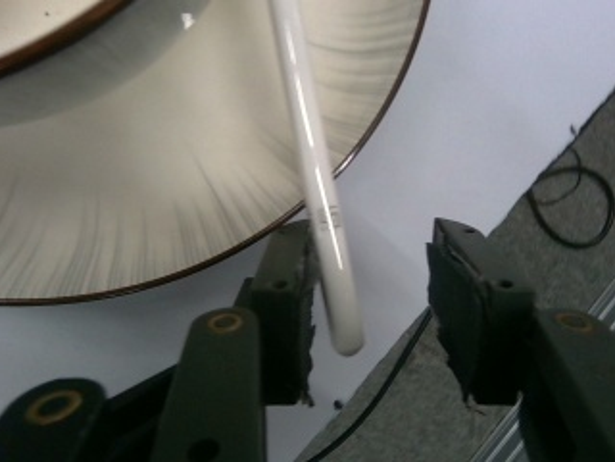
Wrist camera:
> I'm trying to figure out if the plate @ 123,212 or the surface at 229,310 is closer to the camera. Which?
the surface at 229,310
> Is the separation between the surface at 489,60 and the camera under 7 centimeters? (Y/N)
N
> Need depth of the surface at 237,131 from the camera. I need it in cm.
11.6 centimeters.
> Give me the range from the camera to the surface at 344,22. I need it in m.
Somewhere near 0.114 meters.
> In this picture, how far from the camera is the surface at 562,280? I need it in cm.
Looks like 86.8 centimeters.
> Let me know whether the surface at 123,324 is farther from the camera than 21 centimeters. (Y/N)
N
